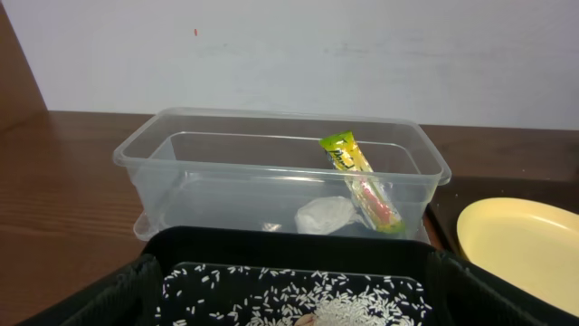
Prompt: How far forward along the gripper's axis does the yellow plate at [517, 232] sit relative to the gripper's fingertips?
Response: 19.6 centimeters

Prompt: For the green-and-orange snack wrapper at [340, 145], what's the left/right correction for the gripper?
Response: right: 5.7 centimeters

Prompt: Figure out whether the yellow plate at [517, 232] lies left or right of the hand.
Response: right

Prompt: how far ahead along the gripper direction is the green-and-orange snack wrapper at [340, 145]
Response: 24.5 centimeters

